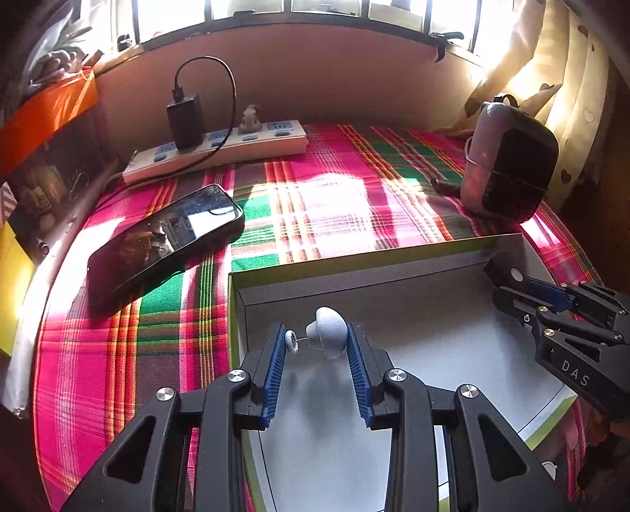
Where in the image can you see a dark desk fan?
(508,169)

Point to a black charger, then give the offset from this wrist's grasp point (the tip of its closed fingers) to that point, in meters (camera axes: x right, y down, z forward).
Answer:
(186, 123), offset (-0.161, -0.215, 0.102)

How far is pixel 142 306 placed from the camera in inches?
5.81

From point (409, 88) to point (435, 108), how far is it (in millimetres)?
81

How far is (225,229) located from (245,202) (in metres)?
0.046

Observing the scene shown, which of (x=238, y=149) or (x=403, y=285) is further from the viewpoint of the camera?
(x=238, y=149)

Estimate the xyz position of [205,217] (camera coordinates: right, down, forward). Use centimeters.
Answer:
(-9.4, -4.3, 19.1)

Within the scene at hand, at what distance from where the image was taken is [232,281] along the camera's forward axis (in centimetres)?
12.5

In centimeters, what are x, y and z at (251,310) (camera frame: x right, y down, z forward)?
(-4.1, 2.7, 14.9)

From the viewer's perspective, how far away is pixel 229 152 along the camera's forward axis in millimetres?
261

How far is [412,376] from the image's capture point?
0.245 feet

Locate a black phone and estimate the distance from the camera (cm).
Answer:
(165,240), 17.4 cm

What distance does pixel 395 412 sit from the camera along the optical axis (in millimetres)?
63

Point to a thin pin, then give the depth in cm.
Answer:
[327,329], 10.8 cm

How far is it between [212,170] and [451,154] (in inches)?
14.83

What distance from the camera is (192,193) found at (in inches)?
8.43

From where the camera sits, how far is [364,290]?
6.37 inches

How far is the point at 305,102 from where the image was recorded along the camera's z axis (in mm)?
375

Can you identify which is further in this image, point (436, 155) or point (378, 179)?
point (436, 155)

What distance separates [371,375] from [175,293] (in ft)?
0.482

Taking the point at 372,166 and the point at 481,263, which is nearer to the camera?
the point at 481,263
